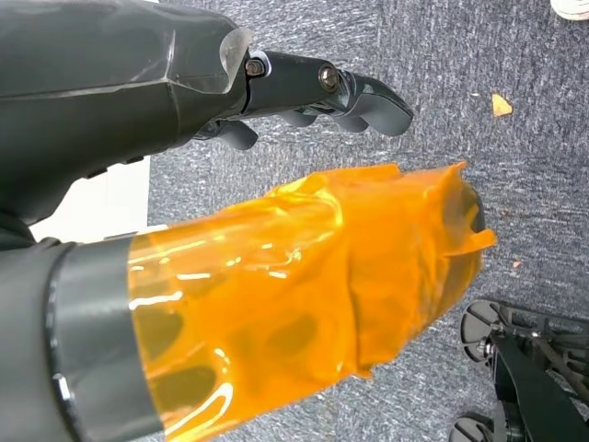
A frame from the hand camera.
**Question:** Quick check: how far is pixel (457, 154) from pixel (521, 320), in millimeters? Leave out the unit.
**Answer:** 250

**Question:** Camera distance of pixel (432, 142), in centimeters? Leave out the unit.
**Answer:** 61.1

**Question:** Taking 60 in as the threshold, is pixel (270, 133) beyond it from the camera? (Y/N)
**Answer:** N

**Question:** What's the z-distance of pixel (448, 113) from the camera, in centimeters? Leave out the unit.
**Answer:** 59.1

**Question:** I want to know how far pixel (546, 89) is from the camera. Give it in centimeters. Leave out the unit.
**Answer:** 50.5

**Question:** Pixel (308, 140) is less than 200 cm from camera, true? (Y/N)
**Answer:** Y

